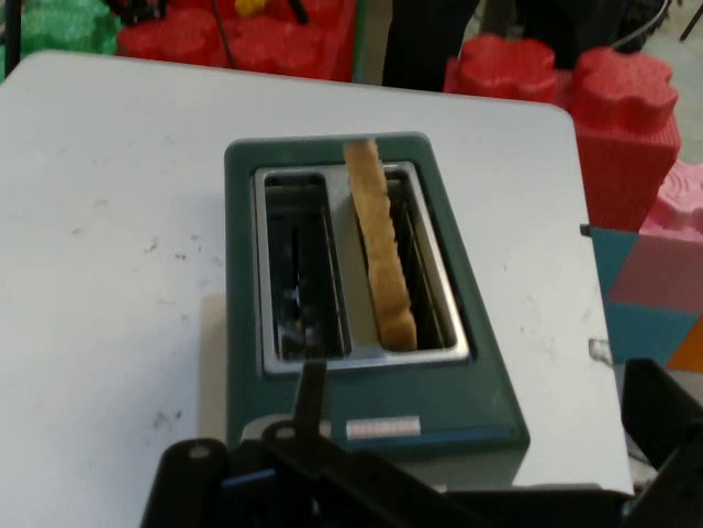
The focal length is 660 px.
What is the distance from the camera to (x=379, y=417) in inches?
10.88

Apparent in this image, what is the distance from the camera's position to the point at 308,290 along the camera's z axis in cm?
43.2

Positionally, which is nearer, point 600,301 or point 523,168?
point 600,301

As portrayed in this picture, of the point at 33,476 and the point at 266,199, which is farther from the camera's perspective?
the point at 33,476

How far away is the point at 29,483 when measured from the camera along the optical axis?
1.395 feet

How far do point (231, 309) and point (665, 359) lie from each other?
109.1 cm

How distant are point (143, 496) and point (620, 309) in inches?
35.23

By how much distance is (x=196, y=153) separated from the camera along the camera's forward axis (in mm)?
650

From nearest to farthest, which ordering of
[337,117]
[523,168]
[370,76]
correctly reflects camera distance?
[523,168] < [337,117] < [370,76]

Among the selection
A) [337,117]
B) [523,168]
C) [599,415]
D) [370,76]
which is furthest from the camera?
[370,76]

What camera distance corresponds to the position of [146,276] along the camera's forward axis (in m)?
0.54

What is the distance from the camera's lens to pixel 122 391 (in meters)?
0.47

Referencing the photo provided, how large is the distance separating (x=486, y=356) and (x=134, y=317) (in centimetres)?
31.3

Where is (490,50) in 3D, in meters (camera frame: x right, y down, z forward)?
(0.184, -0.284, 0.891)

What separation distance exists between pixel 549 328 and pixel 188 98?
441 mm

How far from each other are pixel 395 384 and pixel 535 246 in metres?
0.33

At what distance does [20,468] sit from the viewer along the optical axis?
1.416ft

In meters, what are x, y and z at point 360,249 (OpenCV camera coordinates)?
(0.004, -0.007, 0.342)

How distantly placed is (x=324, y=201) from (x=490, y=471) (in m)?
0.17

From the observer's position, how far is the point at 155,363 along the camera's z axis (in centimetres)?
48.8

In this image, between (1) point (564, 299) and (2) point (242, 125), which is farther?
(2) point (242, 125)

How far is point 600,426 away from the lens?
0.47m

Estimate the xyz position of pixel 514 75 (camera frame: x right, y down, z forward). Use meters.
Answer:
(0.207, -0.240, 0.853)
